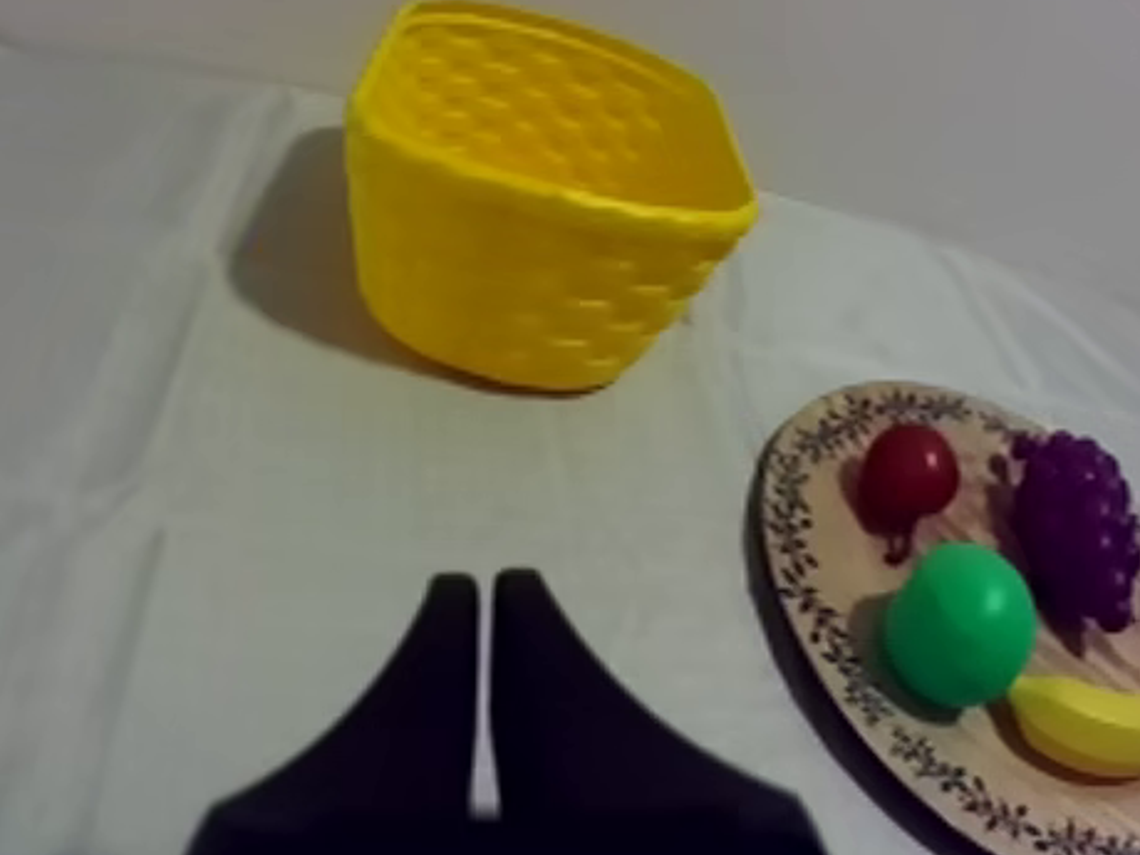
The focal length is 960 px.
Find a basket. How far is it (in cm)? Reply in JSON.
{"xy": [541, 189], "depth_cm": 37.0}
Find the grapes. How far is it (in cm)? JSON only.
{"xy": [1076, 524], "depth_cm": 40.7}
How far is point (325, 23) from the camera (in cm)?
63.3
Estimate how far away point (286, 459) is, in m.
0.390
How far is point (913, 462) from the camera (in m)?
0.420
